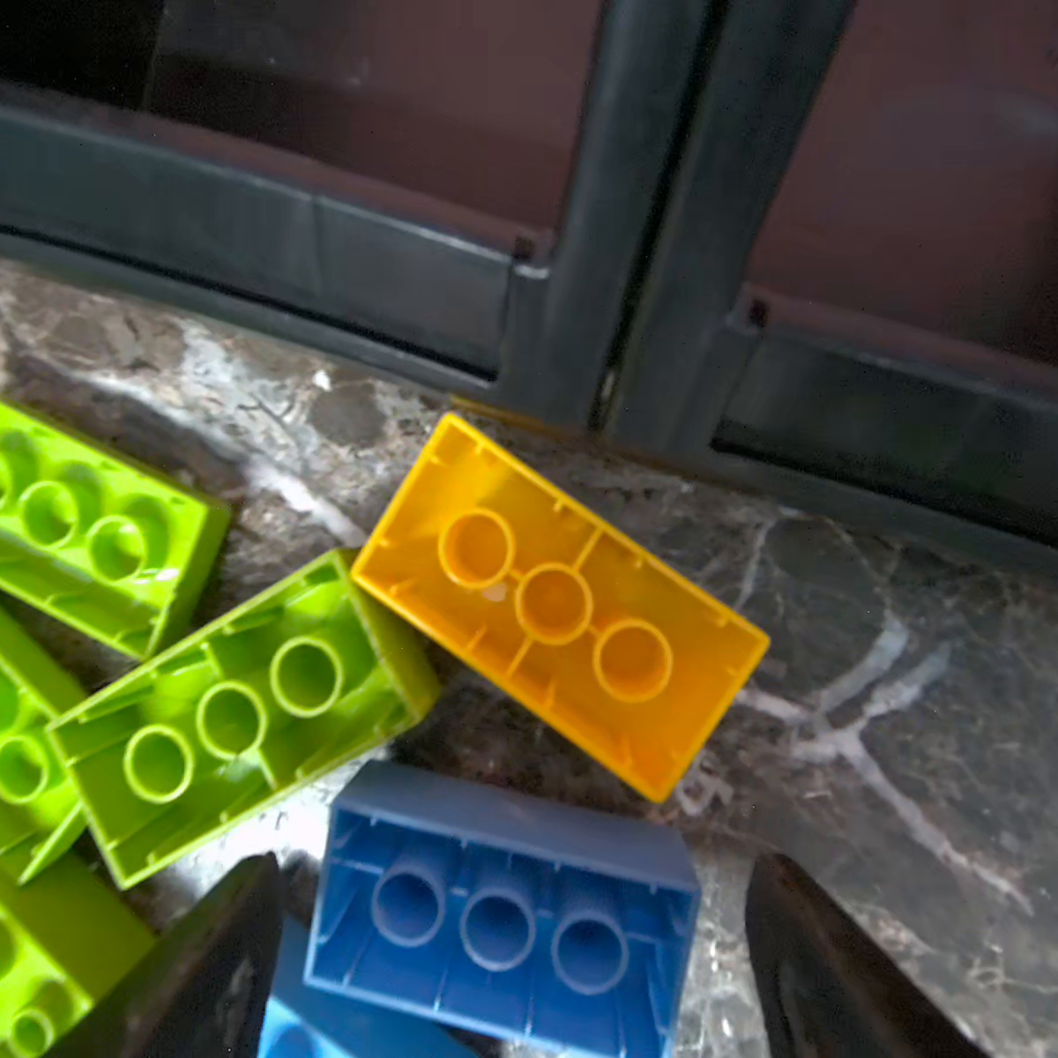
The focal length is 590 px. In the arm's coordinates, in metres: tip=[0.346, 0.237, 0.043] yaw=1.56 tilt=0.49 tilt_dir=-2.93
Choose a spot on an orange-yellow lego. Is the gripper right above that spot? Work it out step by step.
Orange-yellow lego: pixel (507, 570)
Going straight down, the gripper lands at: (509, 860)
Offset right in the picture ≈ 0.000 m
Offset up in the picture ≈ 0.047 m
Picture right, in the arm's axes = (cos(yaw), sin(yaw)) = (cos(1.56), sin(1.56)) = (0.011, 1.000)
Picture up, in the arm's axes = (-sin(yaw), cos(yaw)) = (-1.000, 0.011)
Move = offset right × picture right + offset up × picture up = 0.000 × (0.011, 1.000) + 0.047 × (-1.000, 0.011) = (-0.047, 0.001) m
Target = tip + move = (0.346, 0.237) + (-0.047, 0.001) = (0.299, 0.238) m
Length of the move = √((-0.047)² + 0.001²) = 0.047 m
Lined up (within 0.02 m)? 0.047 ≥ 0.02, so no
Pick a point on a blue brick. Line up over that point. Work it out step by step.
Blue brick: pixel (507, 912)
Going straight down, the gripper lands at: (509, 860)
Offset right in the picture ≈ -0.001 m
Offset up in the picture ≈ -0.010 m
Picture right, in the arm's axes = (cos(yaw), sin(yaw)) = (cos(1.56), sin(1.56)) = (0.011, 1.000)
Picture up, in the arm's axes = (-sin(yaw), cos(yaw)) = (-1.000, 0.011)
Move = offset right × picture right + offset up × picture up = -0.001 × (0.011, 1.000) + (-0.010) × (-1.000, 0.011) = (0.010, -0.001) m
Target = tip + move = (0.346, 0.237) + (0.010, -0.001) = (0.356, 0.236) m
Length of the move = √(0.010² + (-0.001)²) = 0.010 m
Lined up before moving (within 0.02 m)? 0.010 < 0.02, so yes
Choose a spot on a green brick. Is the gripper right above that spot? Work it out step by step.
Green brick: pixel (301, 677)
Going straight down, the gripper lands at: (509, 860)
Offset right in the picture ≈ -0.037 m
Offset up in the picture ≈ 0.029 m
Picture right, in the arm's axes = (cos(yaw), sin(yaw)) = (cos(1.56), sin(1.56)) = (0.011, 1.000)
Picture up, in the arm's axes = (-sin(yaw), cos(yaw)) = (-1.000, 0.011)
Move = offset right × picture right + offset up × picture up = -0.037 × (0.011, 1.000) + 0.029 × (-1.000, 0.011) = (-0.029, -0.037) m
Target = tip + move = (0.346, 0.237) + (-0.029, -0.037) = (0.317, 0.200) m
Length of the move = √((-0.029)² + (-0.037)²) = 0.047 m
Lined up (within 0.02 m)? 0.047 ≥ 0.02, so no
